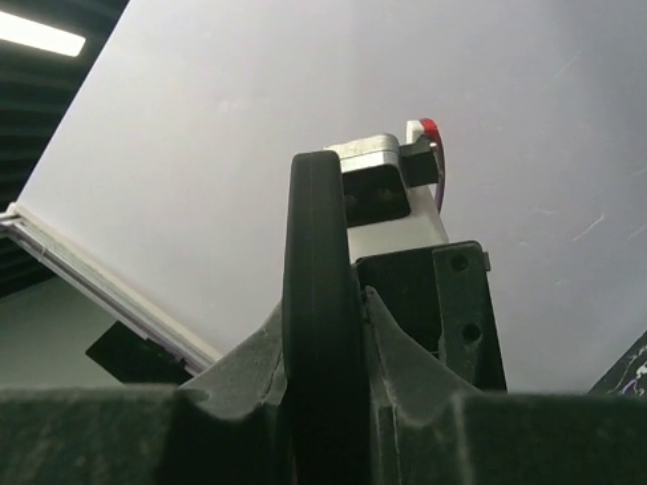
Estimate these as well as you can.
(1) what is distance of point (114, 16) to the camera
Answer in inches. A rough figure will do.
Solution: approximately 118 inches
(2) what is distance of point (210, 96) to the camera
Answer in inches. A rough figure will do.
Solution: approximately 33 inches
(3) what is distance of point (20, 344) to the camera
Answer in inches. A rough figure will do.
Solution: approximately 131 inches
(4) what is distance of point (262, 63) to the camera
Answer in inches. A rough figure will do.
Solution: approximately 32 inches
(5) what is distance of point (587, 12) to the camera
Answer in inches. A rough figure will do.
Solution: approximately 28 inches
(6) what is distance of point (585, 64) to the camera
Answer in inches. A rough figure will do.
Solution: approximately 29 inches
